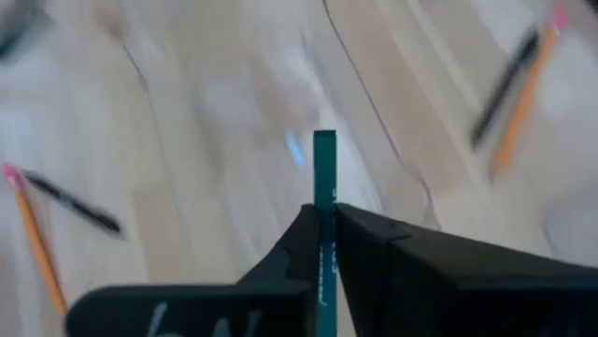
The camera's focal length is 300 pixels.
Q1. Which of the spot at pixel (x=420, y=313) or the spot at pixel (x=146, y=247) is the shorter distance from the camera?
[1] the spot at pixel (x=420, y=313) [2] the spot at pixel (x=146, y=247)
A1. 1

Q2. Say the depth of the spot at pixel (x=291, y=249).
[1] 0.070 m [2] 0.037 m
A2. 1

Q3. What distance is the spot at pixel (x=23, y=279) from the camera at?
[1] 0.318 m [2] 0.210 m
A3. 1

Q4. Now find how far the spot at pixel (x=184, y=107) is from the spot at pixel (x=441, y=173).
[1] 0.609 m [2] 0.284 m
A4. 2

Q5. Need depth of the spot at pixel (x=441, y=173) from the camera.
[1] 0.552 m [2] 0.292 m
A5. 2

